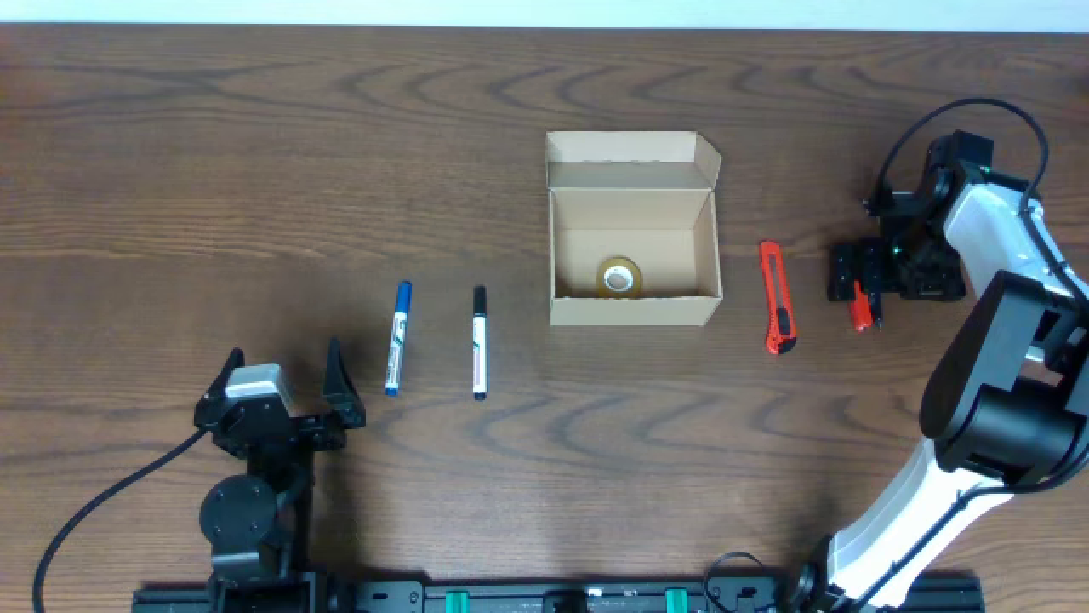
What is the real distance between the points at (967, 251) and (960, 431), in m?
0.191
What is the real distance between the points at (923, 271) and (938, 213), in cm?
11.4
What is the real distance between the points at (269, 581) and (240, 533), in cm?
8.1
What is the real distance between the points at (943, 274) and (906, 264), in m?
0.075
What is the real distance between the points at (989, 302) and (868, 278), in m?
0.338
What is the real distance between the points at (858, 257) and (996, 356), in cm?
36.4
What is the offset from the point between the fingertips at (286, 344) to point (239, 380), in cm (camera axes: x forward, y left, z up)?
-0.6, 4.4, -3.4
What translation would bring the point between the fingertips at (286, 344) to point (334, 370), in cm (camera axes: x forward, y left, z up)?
-4.1, -5.7, -2.1
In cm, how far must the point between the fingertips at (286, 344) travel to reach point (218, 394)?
8.0
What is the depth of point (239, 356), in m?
0.746
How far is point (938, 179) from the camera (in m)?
0.697
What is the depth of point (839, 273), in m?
0.874
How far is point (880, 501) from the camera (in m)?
0.645
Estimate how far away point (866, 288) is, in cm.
84.6
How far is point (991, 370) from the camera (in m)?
0.510
